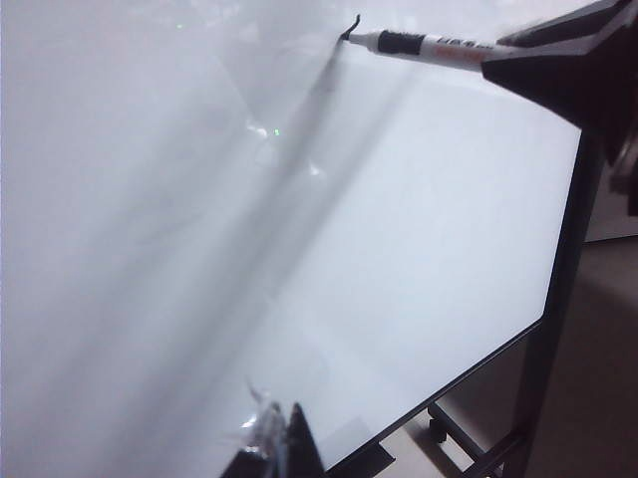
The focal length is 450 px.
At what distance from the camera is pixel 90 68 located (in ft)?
0.73

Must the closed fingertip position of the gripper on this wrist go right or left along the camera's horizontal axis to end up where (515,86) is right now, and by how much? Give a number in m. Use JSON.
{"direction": "right", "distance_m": 0.101}

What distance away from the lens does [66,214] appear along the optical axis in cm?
24.8

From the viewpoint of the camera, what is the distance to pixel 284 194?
1.047ft

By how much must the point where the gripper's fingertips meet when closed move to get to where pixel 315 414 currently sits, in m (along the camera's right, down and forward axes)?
(-0.003, 0.142, 0.371)

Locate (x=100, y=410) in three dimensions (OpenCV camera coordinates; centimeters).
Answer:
(-16.1, 12.1, 32.2)

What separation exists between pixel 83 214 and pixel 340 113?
173 mm

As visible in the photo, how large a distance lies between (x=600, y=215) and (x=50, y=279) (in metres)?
1.79

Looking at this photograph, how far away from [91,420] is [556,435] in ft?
4.00

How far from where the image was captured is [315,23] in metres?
0.27

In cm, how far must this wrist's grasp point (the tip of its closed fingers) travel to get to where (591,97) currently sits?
19.1

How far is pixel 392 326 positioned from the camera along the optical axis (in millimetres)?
468

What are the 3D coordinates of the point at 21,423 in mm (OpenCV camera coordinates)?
(-198, 119, 293)

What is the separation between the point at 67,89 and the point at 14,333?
146mm

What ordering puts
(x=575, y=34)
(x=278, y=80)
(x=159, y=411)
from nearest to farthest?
(x=575, y=34) → (x=278, y=80) → (x=159, y=411)

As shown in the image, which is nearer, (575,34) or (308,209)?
(575,34)

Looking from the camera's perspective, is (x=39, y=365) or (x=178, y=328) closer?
(x=39, y=365)

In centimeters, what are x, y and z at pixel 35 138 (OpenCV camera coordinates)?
(-14.4, -5.0, 22.4)

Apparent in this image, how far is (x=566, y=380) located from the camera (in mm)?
1306

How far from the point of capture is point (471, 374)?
625 mm

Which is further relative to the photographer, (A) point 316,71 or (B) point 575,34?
(A) point 316,71

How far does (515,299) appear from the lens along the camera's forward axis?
595 mm

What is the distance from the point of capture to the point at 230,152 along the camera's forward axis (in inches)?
11.11

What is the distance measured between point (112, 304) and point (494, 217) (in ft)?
1.22

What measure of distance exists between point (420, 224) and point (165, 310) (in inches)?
9.09

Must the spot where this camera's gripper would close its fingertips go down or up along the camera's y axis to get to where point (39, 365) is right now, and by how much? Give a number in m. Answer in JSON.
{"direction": "down", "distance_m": 0.040}

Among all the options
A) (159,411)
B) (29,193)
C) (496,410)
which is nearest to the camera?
(29,193)
